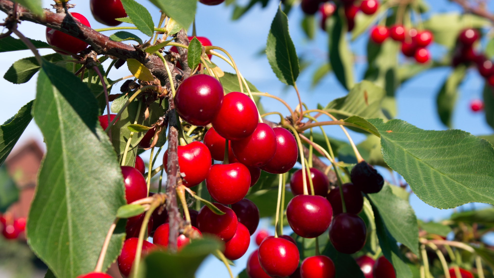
- How far back from the lens is the cherry at (198, 99)? Measure in cm.
- Maybe 19.8cm.
- Could you tell me the width of the cherry at (198, 99)? Measure in cm.
- Around 2.1cm across.
